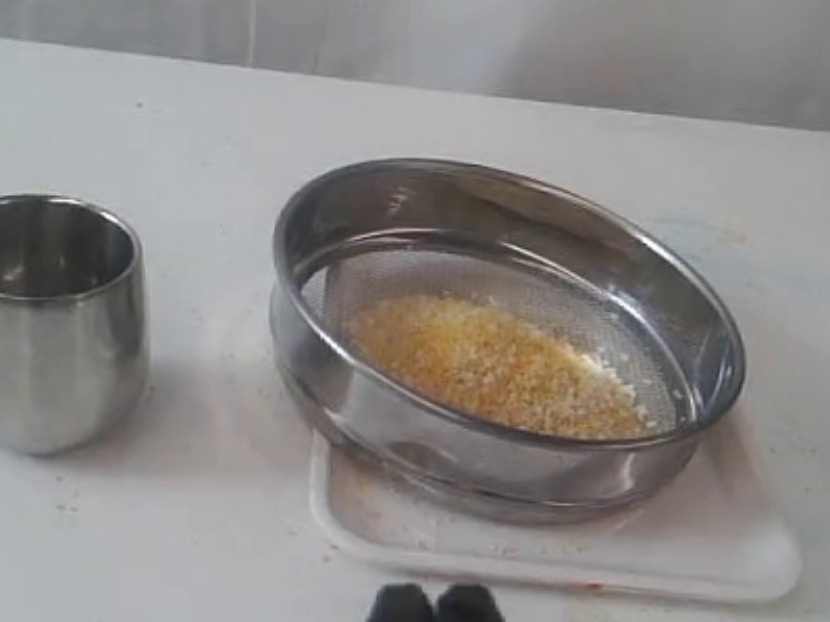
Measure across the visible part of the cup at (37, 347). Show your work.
True size ≈ 9.5 cm
Edge pixels: (31, 197), (43, 455)
Size in the image = √((43 − 31)² + (455 − 197)²) = 258 px
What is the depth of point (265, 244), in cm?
52.3
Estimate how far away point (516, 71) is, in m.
0.786
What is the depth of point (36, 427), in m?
0.358
